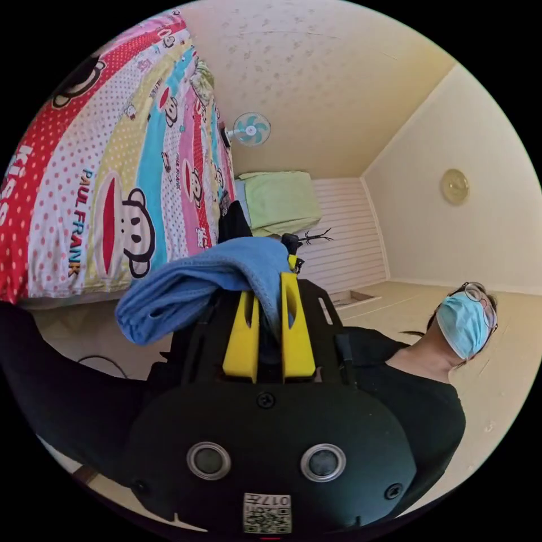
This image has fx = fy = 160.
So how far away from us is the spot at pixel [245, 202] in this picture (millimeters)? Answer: Looks like 2069 mm.
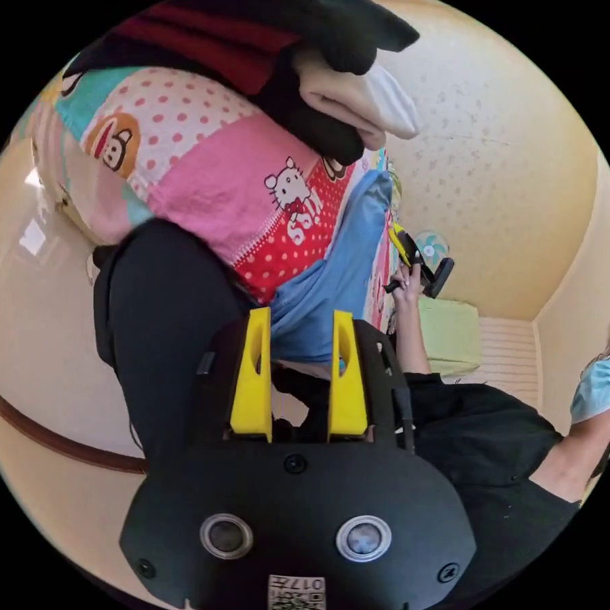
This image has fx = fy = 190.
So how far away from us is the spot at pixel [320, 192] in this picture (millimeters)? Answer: Looks like 304 mm.
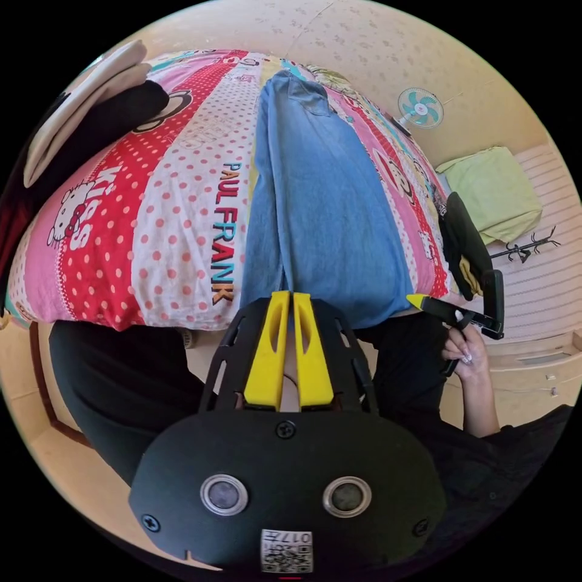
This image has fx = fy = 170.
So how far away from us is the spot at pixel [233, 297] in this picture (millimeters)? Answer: Looks like 159 mm.
